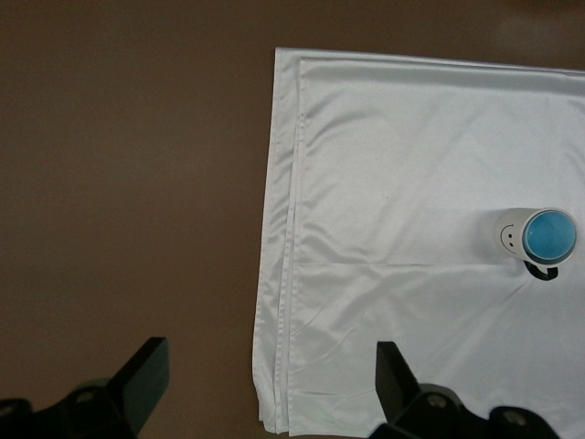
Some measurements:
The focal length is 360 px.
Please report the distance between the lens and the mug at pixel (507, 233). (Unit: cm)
59.4 cm.
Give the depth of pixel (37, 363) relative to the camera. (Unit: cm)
65.6 cm.
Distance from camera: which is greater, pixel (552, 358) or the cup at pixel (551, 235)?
Pixel (552, 358).
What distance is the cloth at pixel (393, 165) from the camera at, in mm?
625 mm.
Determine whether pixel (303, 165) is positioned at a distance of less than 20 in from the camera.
No.
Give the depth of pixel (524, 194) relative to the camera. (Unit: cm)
62.9 cm.
